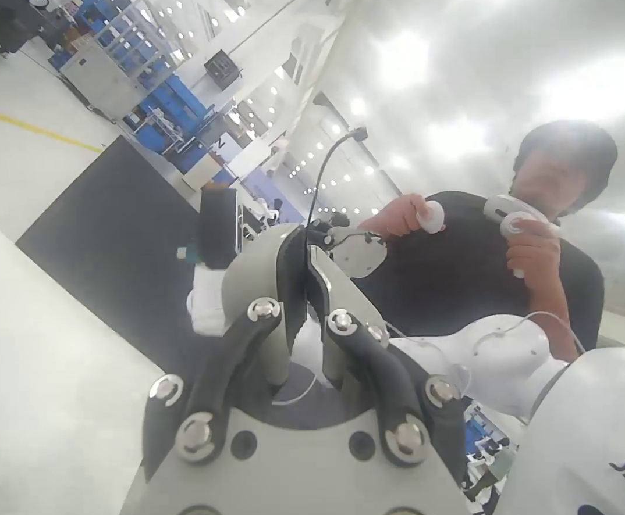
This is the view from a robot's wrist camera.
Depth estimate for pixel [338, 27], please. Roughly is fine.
In camera coordinates, pixel [338, 27] has a depth of 521 centimetres.
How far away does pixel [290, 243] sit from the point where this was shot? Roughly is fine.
Seen from the camera, pixel [290, 243] lies at a depth of 12 centimetres.
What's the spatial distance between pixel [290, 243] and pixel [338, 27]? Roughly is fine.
The direct distance between pixel [290, 243] and pixel [338, 27] works out to 681 centimetres.
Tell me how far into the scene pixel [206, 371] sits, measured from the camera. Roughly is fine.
The camera sees pixel [206, 371] at a depth of 7 centimetres.
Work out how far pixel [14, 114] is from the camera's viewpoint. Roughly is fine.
Pixel [14, 114] is at a depth of 214 centimetres.
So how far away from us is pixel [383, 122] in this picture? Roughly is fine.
The camera sees pixel [383, 122] at a depth of 613 centimetres.
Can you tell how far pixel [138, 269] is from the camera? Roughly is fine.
The depth at pixel [138, 269] is 76 centimetres.
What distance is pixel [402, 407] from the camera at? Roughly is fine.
The estimated depth of pixel [402, 407] from the camera is 6 centimetres.
